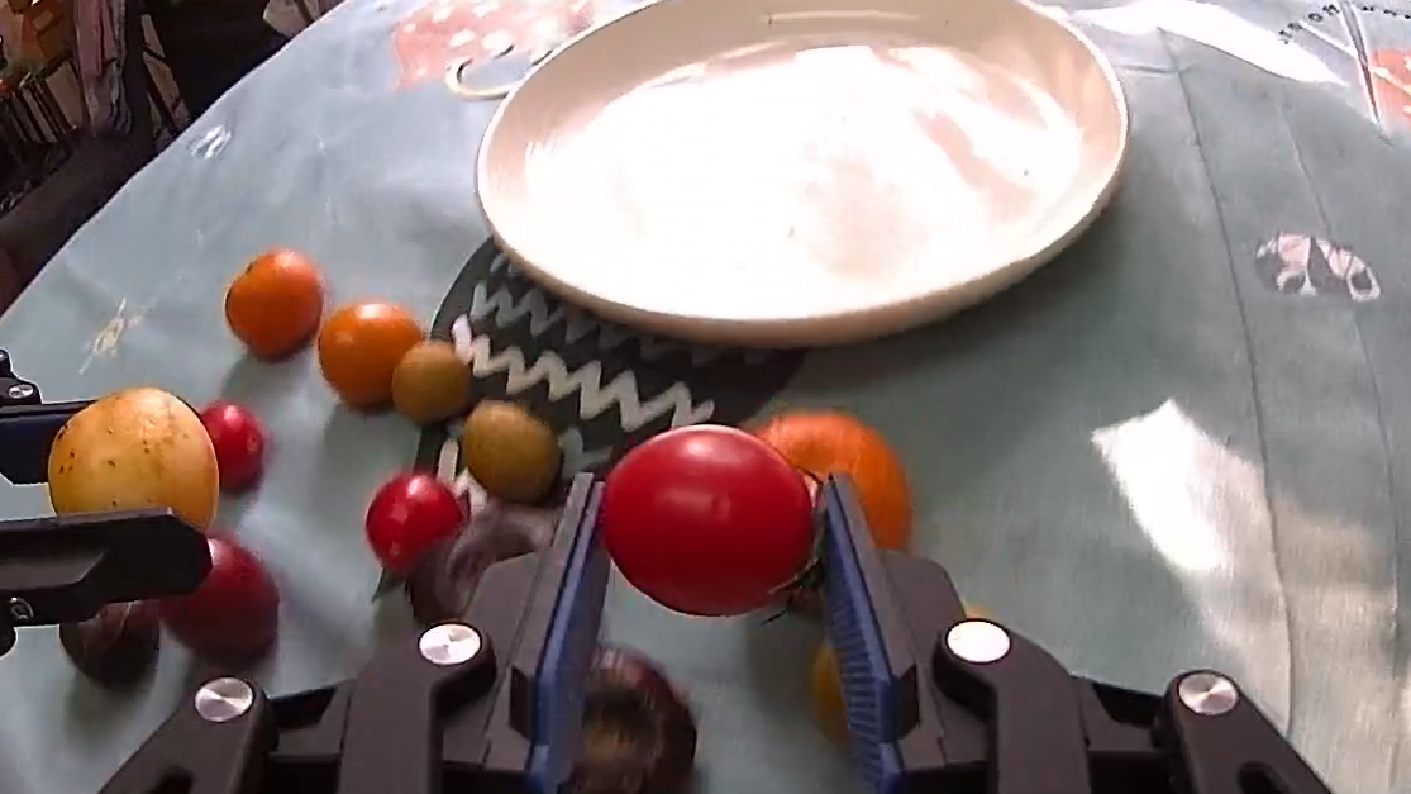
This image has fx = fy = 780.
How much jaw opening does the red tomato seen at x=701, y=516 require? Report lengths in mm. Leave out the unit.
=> 30
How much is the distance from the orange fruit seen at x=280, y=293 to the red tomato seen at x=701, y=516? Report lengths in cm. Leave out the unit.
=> 24.7
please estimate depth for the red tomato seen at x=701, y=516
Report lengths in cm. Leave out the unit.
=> 10.1
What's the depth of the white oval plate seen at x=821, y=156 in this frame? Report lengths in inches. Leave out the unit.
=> 12.0
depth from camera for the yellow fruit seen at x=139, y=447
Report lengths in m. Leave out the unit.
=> 0.115
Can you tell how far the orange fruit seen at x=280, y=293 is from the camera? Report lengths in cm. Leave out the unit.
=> 27.5
